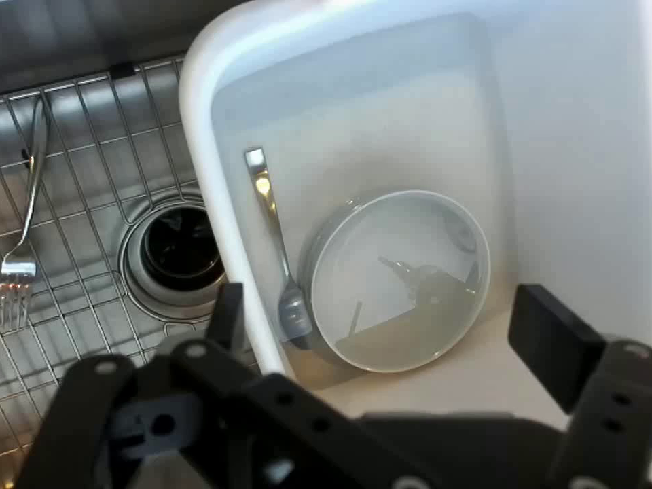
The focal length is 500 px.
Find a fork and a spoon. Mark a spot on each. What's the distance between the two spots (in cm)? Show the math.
Fork: pixel (17, 274), depth ≈ 43.0 cm
Spoon: pixel (295, 321), depth ≈ 46.7 cm
Gap in the image plane ≈ 24.5 cm
Depth gap = 46.7 - 43.0 = 3.7 cm
Total distance = sqrt(gap in the image plane^2 + depth gap^2) = sqrt(24.5^2 + 3.7^2) = 24.8 cm
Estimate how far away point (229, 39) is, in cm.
25.7
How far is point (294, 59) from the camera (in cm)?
42.5
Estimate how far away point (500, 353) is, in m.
0.480
